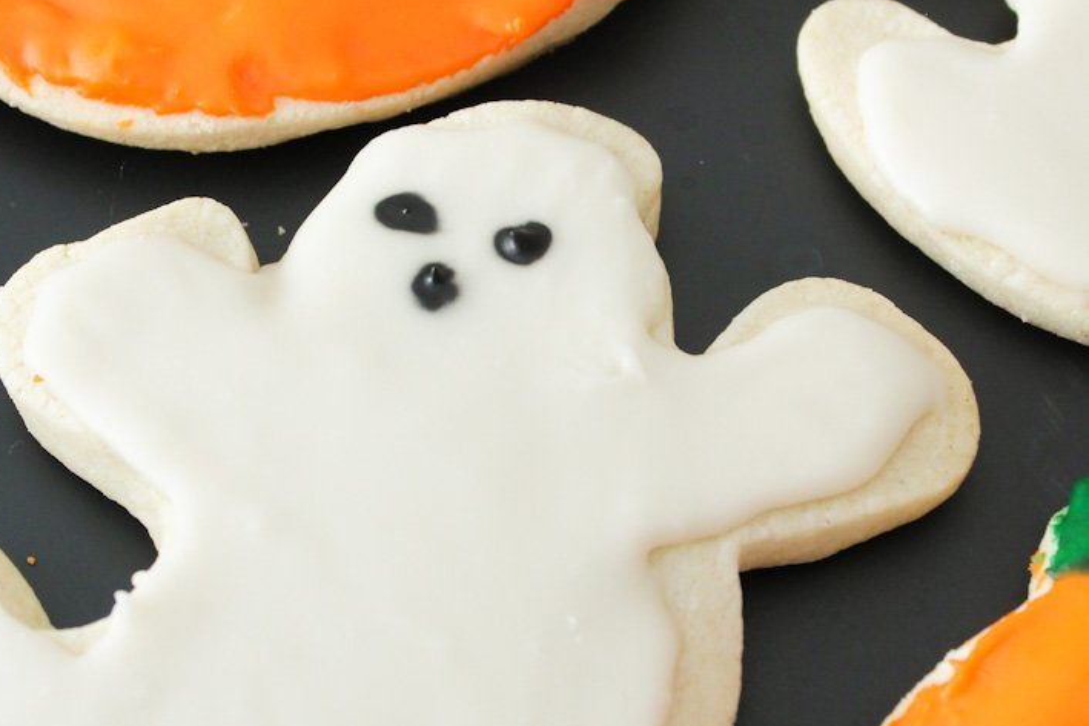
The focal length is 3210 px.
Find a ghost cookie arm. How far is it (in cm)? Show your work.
Position in the image: (820, 424)
Endpoints: (662, 485), (957, 369)
Size in pixels = √((957 − 662)² + (485 − 369)²) = 317 px
True size ≈ 2.4 cm
Depth = focal length × true size / size in pixels = 3210 × 2.4 / 317 = 24.3 cm
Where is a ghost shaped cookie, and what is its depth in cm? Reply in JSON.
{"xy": [354, 593], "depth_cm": 23.7}
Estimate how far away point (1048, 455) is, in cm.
25.5
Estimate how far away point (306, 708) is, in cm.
23.3
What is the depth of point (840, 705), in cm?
24.5
